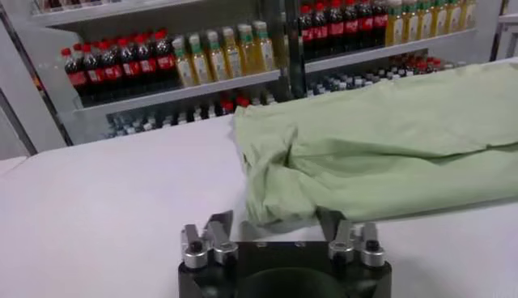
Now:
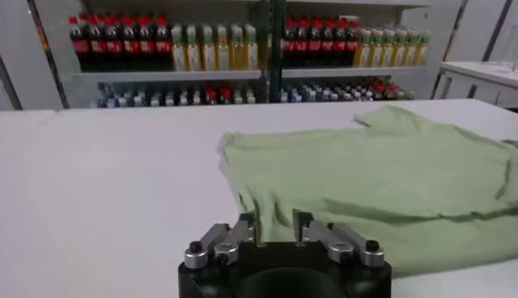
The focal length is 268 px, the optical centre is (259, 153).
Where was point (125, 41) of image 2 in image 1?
[124, 64]
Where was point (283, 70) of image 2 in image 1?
[306, 65]
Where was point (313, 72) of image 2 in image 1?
[340, 60]
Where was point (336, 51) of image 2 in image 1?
[363, 31]
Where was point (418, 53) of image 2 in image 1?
[464, 13]
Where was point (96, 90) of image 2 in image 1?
[105, 124]
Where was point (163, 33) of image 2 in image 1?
[163, 48]
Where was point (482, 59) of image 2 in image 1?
out of view
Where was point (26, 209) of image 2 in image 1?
out of view
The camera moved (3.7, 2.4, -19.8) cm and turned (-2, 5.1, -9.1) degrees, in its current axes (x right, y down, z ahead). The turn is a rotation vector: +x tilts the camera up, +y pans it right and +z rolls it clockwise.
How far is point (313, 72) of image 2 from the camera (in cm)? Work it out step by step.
Match in image 1: (340, 60)
Lens distortion: small
Without the rotation = (340, 60) rotated by (2, -5.1, 9.1) degrees = (330, 64)
Shift in x = 330 − 313 = 17 px
Pixels from centre = 330 − 259 = 71 px
Depth = (focal length × move right − pixels from centre × move ahead) ÷ shift = (268 × 3.7 − 71 × (-19.8)) ÷ 17 = (991.6 − (-1405.8)) ÷ 17 = 2397.4 ÷ 17 = 141.0 cm
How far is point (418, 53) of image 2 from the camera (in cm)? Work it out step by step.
Match in image 1: (464, 13)
Lens distortion: small
Without the rotation = (464, 13) rotated by (2, -5.1, 9.1) degrees = (450, 41)
Shift in x = 450 − 418 = 32 px
Pixels from centre = 450 − 259 = 191 px
Depth = (focal length × move right − pixels from centre × move ahead) ÷ shift = (268 × 3.7 − 191 × (-19.8)) ÷ 32 = (991.6 − (-3781.8)) ÷ 32 = 4773.4 ÷ 32 = 149.2 cm
